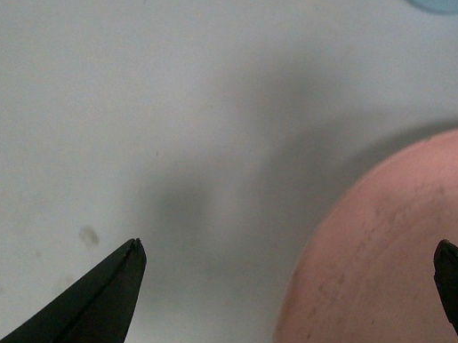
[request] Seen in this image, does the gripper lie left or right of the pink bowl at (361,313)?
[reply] left
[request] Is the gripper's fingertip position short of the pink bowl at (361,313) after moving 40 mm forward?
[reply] no
